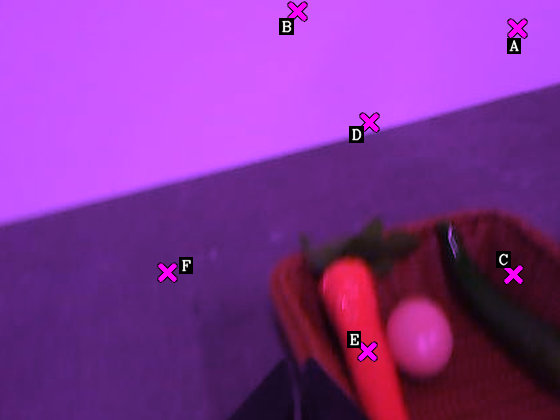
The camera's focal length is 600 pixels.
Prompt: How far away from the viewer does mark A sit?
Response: About 805 mm

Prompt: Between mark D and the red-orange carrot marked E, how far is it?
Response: About 489 mm

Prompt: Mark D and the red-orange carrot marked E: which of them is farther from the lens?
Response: Mark D

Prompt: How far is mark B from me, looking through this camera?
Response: About 719 mm

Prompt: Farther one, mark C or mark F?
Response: Mark F

